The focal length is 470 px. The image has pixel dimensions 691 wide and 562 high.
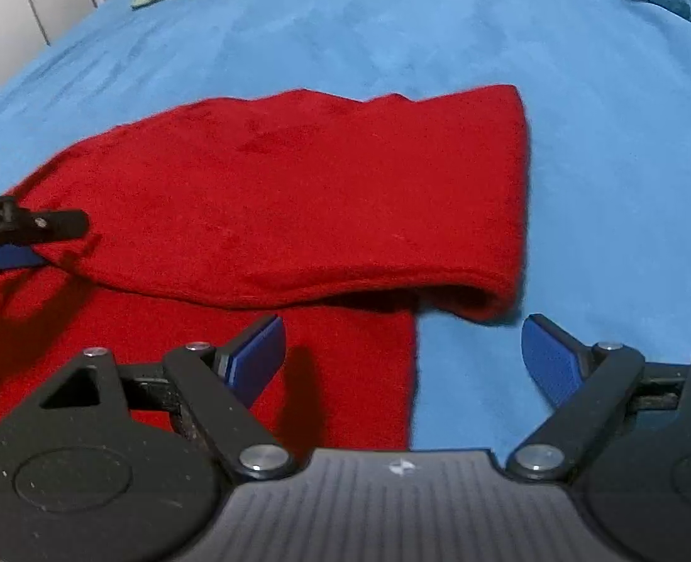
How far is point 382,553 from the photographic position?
46 mm

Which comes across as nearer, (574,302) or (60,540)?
(60,540)

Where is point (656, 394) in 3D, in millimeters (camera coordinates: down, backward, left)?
(25, -78, -62)

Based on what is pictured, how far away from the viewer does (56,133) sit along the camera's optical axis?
18.67 inches

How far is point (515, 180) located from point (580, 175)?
0.033m

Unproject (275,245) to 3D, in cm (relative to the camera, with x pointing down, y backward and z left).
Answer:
(-1.4, -18.5, 2.8)

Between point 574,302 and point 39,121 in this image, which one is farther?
point 39,121

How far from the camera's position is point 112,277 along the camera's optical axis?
0.203 meters

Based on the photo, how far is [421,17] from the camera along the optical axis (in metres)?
0.351

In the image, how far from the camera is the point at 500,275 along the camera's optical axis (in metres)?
0.145

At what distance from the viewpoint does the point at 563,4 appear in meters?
0.295

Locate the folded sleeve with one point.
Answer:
[330,200]

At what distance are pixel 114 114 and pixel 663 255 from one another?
0.500m

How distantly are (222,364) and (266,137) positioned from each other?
0.195m

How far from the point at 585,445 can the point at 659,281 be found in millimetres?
113

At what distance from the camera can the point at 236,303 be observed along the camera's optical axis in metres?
0.177

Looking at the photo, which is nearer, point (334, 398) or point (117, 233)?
point (334, 398)

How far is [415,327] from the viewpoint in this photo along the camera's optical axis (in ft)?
0.507
